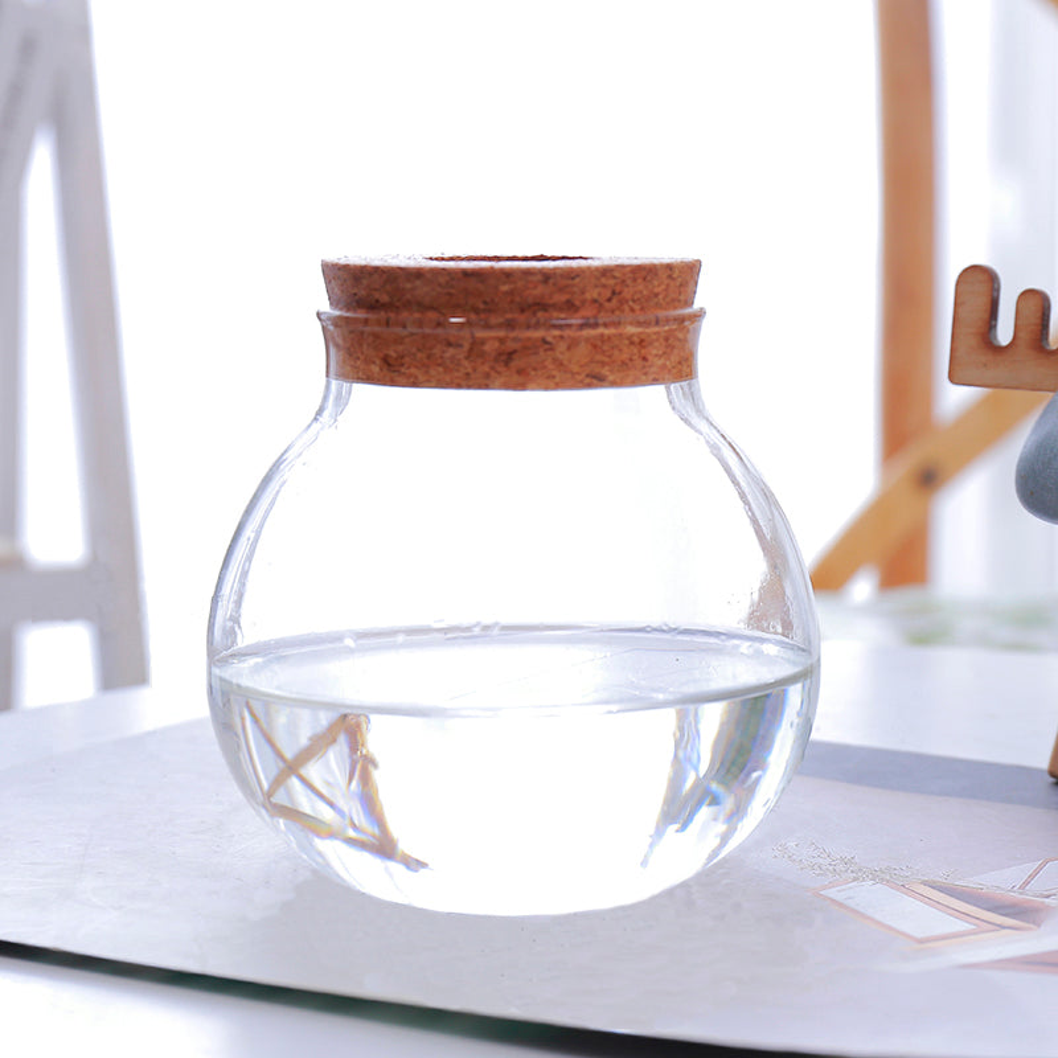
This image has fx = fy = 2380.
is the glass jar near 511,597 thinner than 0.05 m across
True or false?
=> false
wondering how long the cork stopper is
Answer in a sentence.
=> My estimate is 0.07 m.
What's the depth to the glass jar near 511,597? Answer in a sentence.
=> The glass jar near 511,597 sits about 0.46 m away.
